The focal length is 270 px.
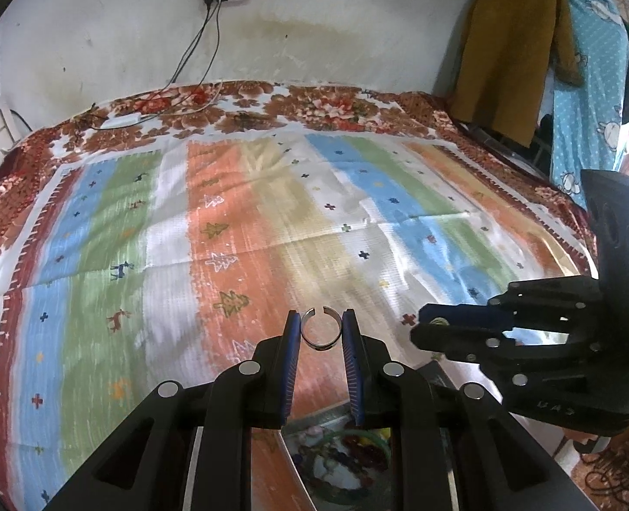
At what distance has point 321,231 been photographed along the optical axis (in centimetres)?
39.2

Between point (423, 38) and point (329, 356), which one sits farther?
point (423, 38)

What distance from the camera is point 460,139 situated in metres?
0.946

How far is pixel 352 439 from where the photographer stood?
191mm

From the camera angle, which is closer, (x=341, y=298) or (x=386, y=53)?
(x=341, y=298)

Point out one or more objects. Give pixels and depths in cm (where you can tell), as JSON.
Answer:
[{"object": "bed", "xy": [112, 298], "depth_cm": 25.0}, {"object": "open silver ring", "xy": [321, 329]}]

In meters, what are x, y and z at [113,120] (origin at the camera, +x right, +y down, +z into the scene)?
(-0.662, -0.439, 0.600)

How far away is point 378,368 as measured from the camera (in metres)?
0.079

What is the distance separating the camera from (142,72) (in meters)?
0.626

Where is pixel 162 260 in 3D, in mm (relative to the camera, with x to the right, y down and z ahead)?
(-201, 6, 310)

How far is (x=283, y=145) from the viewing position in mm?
612

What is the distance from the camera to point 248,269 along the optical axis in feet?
1.071

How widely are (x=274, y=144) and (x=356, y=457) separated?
0.632 metres

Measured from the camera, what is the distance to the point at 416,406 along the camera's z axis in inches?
2.34

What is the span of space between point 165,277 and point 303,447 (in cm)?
24.6

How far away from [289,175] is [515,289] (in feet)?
1.476

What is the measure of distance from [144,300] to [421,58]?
4.699 ft

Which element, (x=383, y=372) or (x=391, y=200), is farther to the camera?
(x=391, y=200)
